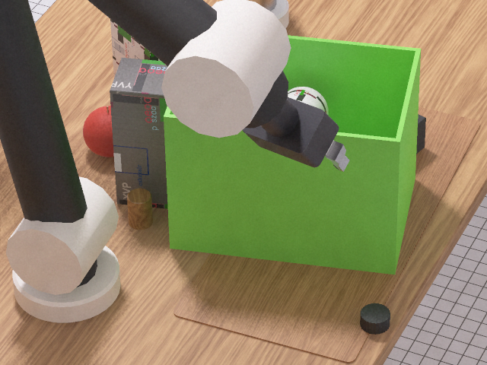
Distance, the cylinder at column 140, row 209 to point column 286, row 99? -> 0.56 metres
What's the camera's distance to the box at column 139, row 129? -> The box at column 139, row 129 sits about 2.92 metres away.
Between the box at column 139, row 129 and the cap at column 375, row 318, what's the distance? -> 0.41 metres
If I'm looking through this camera, how far away is point column 309, row 193? -> Somewhere near 2.83 metres.
What's the camera depth reading for point column 399, row 209? -> Depth: 2.85 metres.
Depth estimate for the cylinder at column 140, row 209, please. -> 2.95 metres or so.
What distance is point column 165, row 119 from the camera at? -> Roughly 2.80 metres from the viewpoint.
How far does the camera sit from the cap at column 375, row 318? -> Approximately 2.80 metres.
